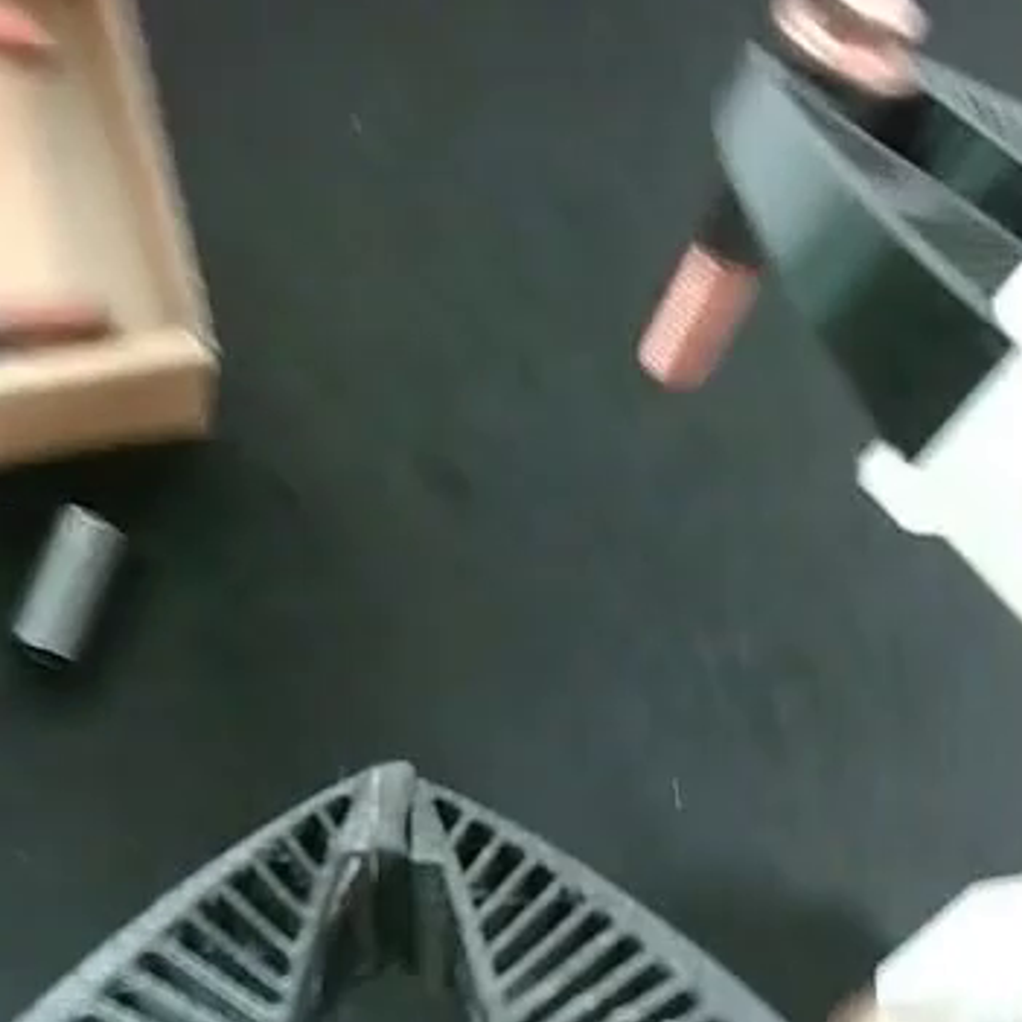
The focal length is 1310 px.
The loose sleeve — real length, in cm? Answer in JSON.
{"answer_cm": 3.9}

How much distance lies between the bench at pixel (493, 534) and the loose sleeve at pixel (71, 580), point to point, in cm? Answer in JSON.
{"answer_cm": 10.6}

